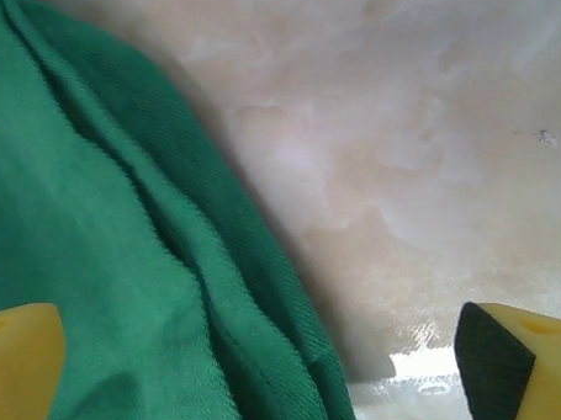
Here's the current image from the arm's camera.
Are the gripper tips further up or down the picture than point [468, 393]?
In the picture, the gripper tips appear further up.
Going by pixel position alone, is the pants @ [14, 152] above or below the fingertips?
The pants @ [14, 152] appears above the fingertips in the picture.
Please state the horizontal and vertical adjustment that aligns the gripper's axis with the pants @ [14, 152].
You'd move 106 millimetres left and 21 millimetres down.
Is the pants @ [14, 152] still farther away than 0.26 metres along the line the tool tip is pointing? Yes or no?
no
